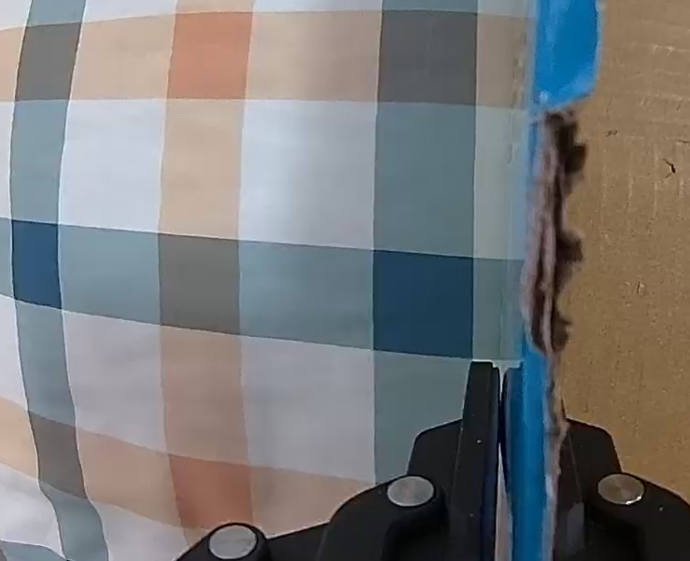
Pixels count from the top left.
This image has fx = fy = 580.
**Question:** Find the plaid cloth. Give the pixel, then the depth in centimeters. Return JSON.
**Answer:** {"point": [176, 79], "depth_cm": 18.2}

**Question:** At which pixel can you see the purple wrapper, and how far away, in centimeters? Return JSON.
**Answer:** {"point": null, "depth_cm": null}

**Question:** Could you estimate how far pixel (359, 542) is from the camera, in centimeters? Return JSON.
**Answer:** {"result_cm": 7.0}

